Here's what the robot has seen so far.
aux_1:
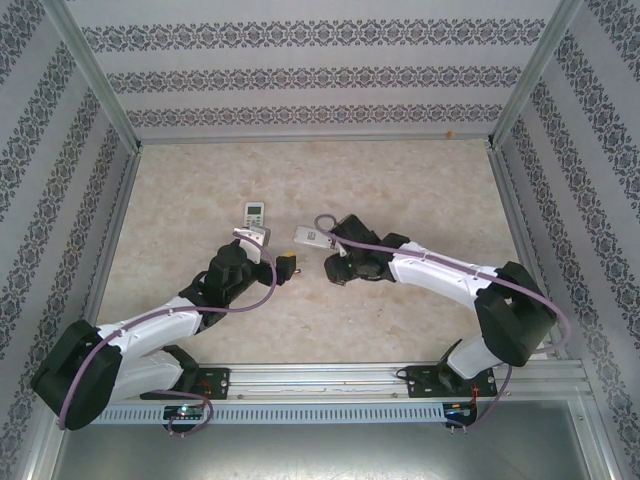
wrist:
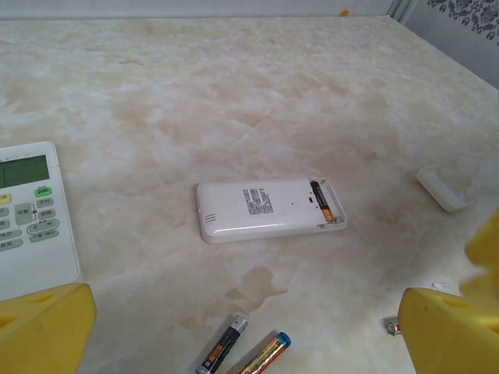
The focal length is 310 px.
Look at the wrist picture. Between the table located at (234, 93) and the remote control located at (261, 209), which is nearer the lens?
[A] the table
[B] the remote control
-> [B] the remote control
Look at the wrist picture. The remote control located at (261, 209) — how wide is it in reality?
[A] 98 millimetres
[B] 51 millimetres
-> [B] 51 millimetres
